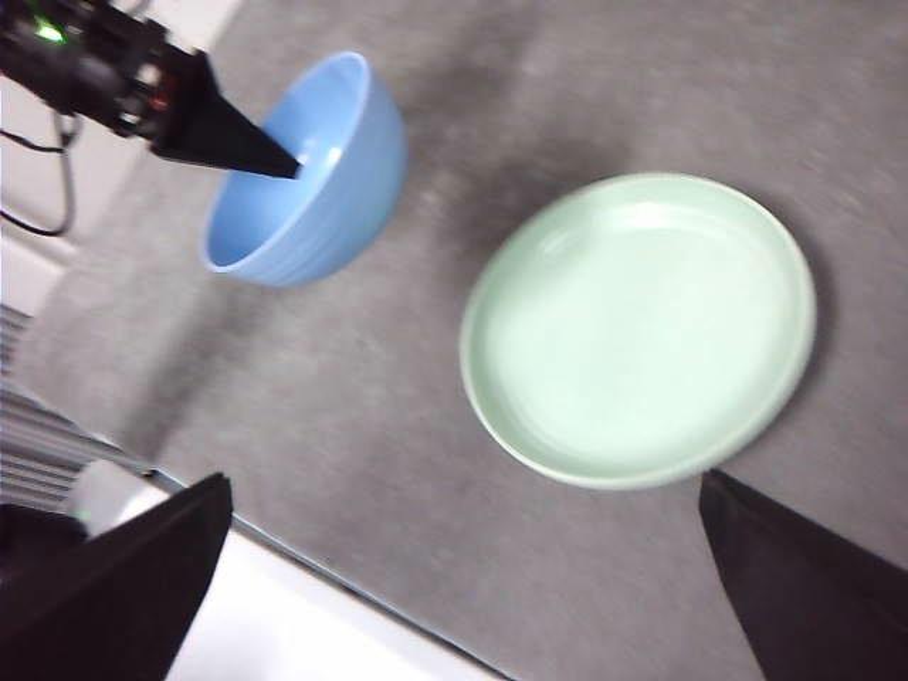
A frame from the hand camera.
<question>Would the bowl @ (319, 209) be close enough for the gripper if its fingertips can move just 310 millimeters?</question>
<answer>Yep</answer>
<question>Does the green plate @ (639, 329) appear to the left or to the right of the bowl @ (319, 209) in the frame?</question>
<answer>Right</answer>
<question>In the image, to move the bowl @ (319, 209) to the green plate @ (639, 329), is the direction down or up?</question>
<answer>Down</answer>
